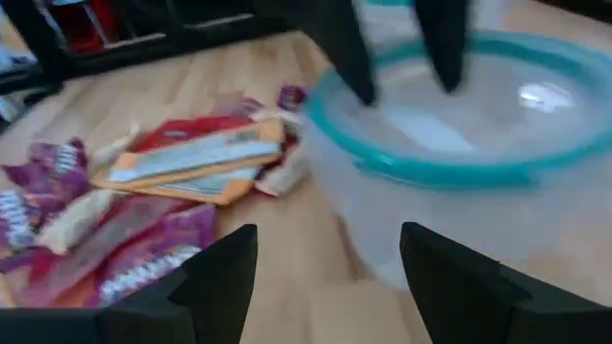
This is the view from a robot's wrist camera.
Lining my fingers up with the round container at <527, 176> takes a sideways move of 6.1 centimeters to the right.
